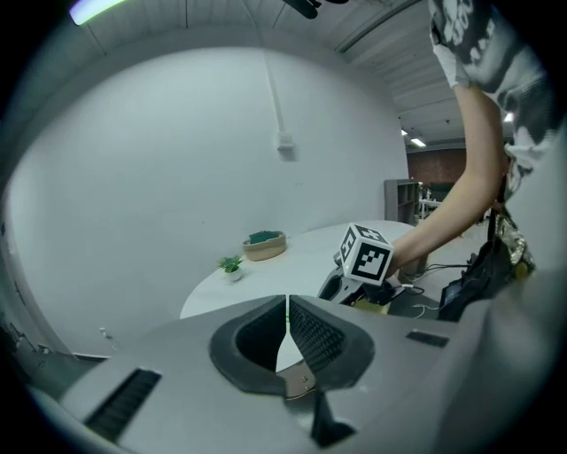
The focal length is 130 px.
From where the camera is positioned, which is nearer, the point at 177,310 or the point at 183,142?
the point at 183,142

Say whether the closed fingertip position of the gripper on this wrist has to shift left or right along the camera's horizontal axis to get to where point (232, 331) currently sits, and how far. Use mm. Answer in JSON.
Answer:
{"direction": "left", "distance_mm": 32}

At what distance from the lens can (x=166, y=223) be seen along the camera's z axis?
1.849 ft

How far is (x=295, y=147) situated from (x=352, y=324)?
2.964ft

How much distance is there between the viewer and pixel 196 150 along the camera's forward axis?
0.566m

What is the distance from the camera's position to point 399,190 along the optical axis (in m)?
1.125

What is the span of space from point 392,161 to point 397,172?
0.556 feet

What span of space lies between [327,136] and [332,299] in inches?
41.00

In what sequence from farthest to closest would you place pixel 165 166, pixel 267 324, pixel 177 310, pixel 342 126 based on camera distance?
pixel 342 126, pixel 177 310, pixel 165 166, pixel 267 324

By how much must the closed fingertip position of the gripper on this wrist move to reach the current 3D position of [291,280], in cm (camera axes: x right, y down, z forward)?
(1.8, 12.7, 31.8)

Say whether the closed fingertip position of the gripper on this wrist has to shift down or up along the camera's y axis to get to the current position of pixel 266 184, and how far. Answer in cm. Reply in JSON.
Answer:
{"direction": "up", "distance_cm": 29.3}

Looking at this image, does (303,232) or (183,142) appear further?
(303,232)

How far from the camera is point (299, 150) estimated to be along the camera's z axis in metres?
0.783

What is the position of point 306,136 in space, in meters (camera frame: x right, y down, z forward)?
(0.147, -0.598, 0.786)

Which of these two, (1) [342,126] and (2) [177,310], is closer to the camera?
(2) [177,310]

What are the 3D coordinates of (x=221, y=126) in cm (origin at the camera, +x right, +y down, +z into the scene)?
(-33.9, -54.9, 59.1)

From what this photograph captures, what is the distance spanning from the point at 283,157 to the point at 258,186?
0.243 m

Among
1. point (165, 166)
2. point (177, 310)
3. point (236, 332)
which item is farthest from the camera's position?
point (177, 310)

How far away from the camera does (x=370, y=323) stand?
0.172ft

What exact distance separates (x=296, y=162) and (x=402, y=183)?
127.1 cm

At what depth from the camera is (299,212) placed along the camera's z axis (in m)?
0.851

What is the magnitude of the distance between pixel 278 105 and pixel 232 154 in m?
0.453

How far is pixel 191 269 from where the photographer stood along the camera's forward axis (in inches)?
25.29

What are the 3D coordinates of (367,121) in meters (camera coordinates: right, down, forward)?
(0.833, -1.060, 1.001)

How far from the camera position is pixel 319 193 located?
2.916 feet

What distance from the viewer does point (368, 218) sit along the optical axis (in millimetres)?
1158

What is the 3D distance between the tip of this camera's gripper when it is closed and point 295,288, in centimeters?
31.0
